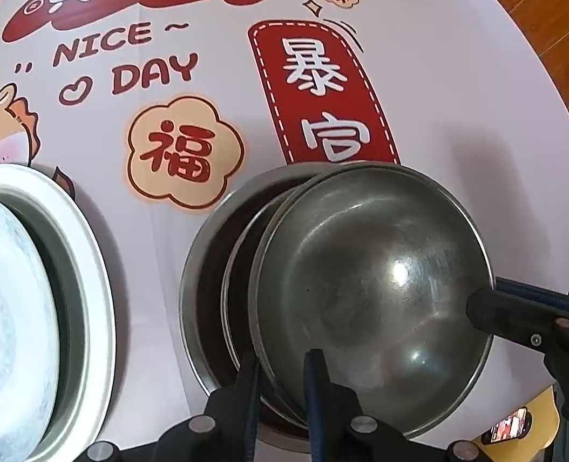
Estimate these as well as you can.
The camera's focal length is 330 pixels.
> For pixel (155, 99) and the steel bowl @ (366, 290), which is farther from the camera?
pixel (155, 99)
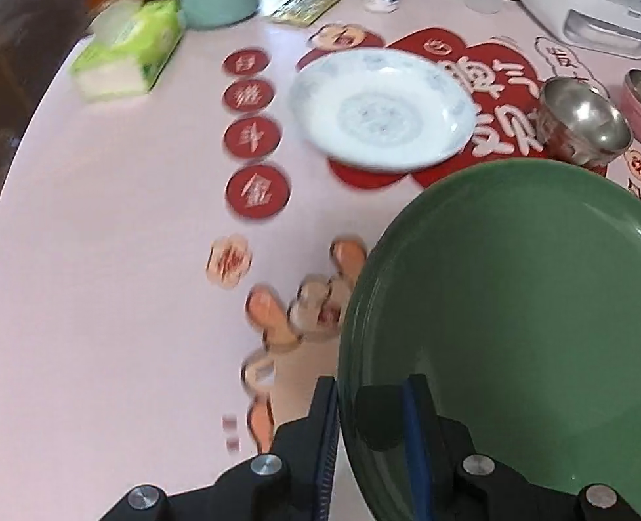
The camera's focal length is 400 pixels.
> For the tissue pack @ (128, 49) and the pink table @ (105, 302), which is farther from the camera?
the tissue pack
